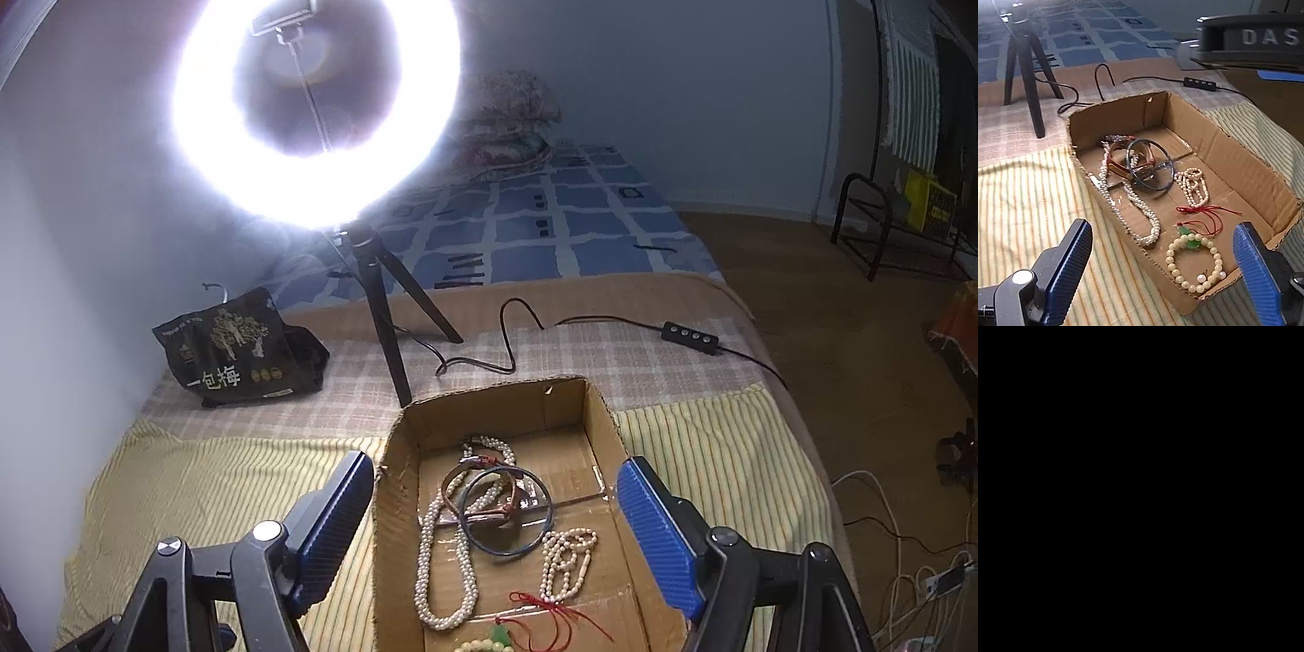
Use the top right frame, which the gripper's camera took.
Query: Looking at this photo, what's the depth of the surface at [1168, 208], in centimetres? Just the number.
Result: 30.3
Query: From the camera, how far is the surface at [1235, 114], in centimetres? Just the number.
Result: 46.0
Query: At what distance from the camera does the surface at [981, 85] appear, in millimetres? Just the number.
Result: 476
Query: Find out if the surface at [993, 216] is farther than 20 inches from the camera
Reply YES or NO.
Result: NO
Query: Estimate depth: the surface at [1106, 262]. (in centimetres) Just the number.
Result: 25.2
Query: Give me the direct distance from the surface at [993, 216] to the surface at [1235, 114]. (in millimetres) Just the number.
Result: 420
